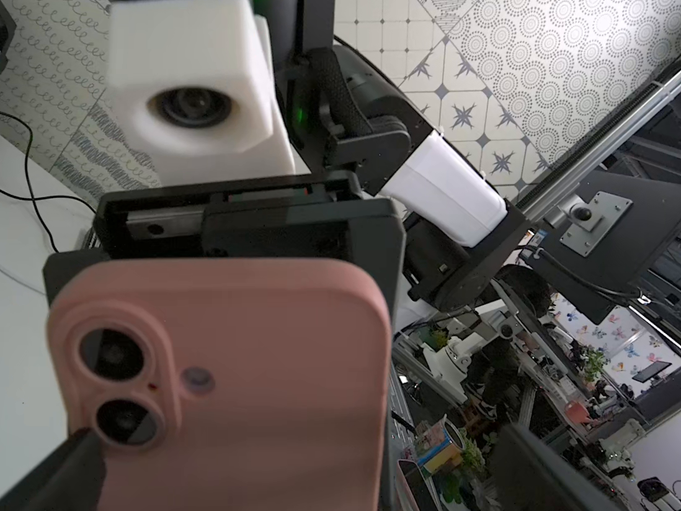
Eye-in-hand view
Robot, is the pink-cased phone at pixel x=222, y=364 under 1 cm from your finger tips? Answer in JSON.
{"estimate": false}
